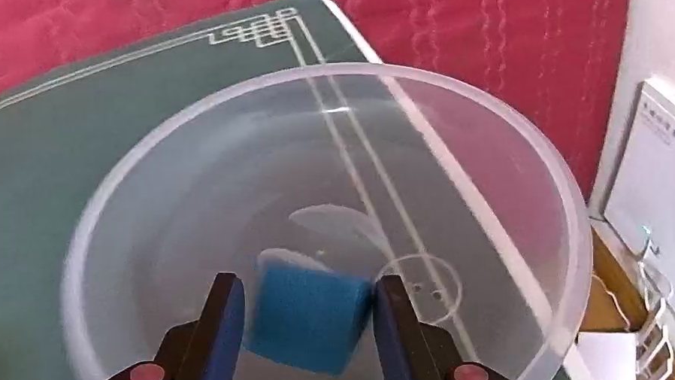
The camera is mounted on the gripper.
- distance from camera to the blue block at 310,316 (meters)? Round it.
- around 0.12 m
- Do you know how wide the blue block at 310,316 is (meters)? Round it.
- around 0.03 m
